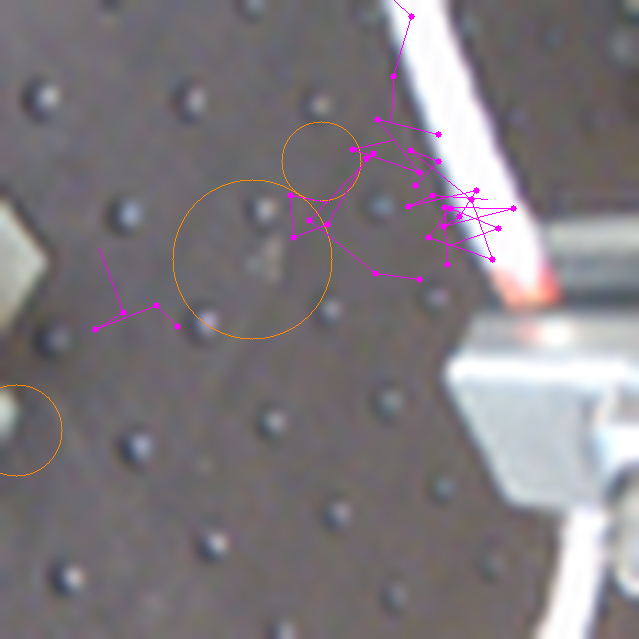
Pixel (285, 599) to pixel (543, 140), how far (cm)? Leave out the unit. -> 12.6
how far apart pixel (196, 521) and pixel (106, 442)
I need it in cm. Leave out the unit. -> 2.5
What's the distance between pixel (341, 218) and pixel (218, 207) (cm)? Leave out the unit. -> 3.5
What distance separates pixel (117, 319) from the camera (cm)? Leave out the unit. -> 23.2
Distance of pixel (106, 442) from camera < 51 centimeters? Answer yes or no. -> yes
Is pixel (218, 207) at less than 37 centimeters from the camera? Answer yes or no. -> yes
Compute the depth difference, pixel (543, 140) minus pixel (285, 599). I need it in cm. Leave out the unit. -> 6.3
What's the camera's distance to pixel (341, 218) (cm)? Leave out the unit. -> 27.2
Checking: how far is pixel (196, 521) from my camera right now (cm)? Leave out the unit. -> 24.4
